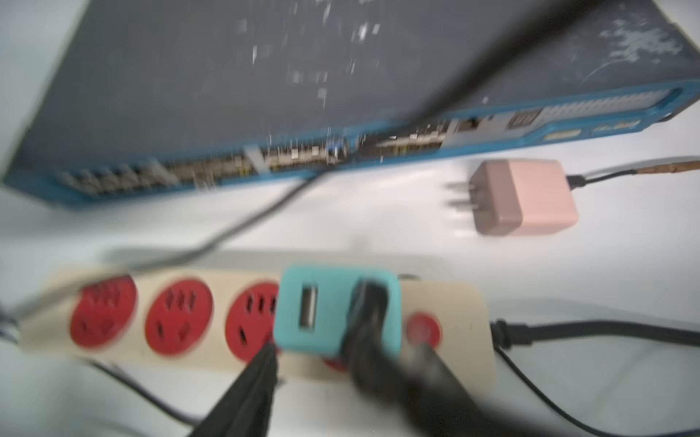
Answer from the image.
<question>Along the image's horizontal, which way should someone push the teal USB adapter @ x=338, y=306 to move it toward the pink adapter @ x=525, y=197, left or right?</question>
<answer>right</answer>
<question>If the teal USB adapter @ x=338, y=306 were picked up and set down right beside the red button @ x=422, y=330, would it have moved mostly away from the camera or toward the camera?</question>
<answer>away from the camera</answer>
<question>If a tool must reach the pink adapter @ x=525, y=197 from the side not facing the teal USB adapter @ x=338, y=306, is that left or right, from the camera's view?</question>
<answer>right</answer>
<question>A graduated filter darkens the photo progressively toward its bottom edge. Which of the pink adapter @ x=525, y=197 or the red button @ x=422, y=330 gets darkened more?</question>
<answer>the red button</answer>
